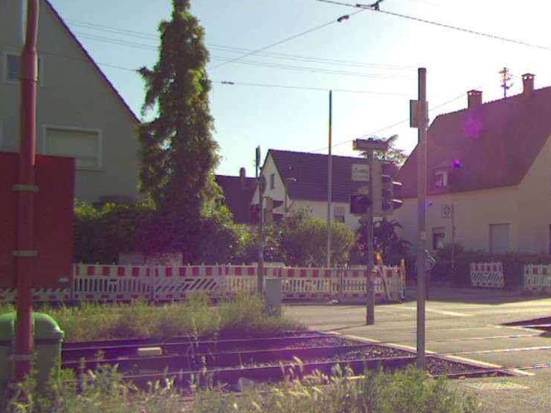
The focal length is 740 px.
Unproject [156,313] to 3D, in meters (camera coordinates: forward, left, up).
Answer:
(12.68, 1.92, -1.73)

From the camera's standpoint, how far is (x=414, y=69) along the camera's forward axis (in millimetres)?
5362

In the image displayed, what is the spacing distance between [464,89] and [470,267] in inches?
717

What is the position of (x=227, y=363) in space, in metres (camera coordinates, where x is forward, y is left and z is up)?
(9.68, 0.60, -1.95)

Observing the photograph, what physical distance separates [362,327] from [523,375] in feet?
17.5

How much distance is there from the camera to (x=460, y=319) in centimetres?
1429

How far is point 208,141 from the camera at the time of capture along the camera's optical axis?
81.4 ft

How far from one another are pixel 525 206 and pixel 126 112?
797 inches

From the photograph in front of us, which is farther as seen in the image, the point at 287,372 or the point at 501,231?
the point at 501,231

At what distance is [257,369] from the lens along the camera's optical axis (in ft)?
29.2

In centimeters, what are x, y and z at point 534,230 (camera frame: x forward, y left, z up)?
(3737, -1370, -117)

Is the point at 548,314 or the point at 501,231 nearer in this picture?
the point at 548,314

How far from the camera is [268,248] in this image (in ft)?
83.7

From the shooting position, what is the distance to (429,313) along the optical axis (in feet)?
53.3

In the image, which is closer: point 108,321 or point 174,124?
point 108,321

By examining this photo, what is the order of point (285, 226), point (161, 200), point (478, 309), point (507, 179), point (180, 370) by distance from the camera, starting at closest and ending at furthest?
point (180, 370) < point (478, 309) < point (161, 200) < point (285, 226) < point (507, 179)

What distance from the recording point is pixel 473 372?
7410 mm

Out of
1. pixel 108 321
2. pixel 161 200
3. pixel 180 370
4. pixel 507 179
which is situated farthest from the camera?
pixel 507 179

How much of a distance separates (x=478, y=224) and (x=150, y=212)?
2171 centimetres

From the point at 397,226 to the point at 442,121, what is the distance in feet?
25.9

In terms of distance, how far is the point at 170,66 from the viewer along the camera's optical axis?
24.9 m

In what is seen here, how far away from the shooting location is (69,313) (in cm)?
1243

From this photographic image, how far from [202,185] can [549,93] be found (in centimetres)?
2392
